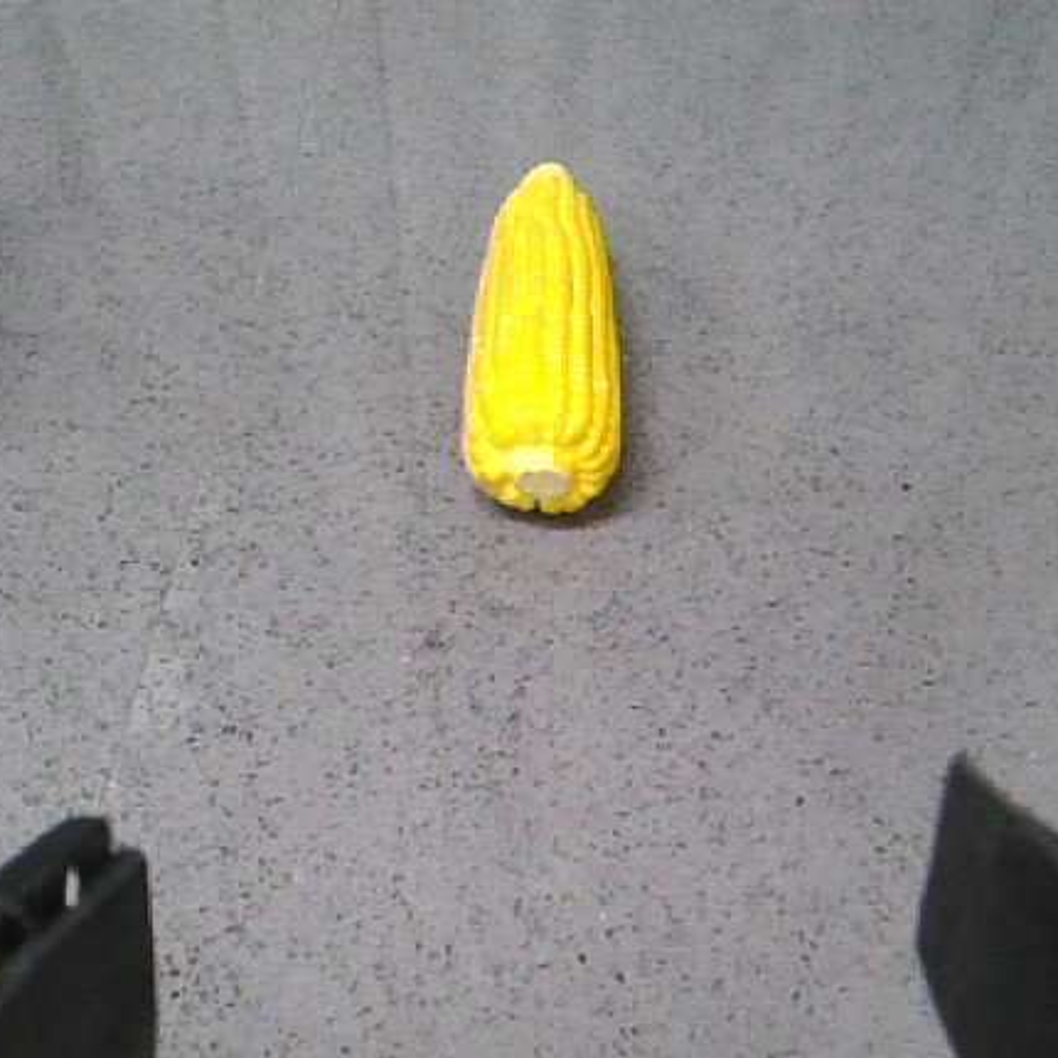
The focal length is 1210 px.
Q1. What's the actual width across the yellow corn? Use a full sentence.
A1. From the image, the width of the yellow corn is estimated at 0.048 m.

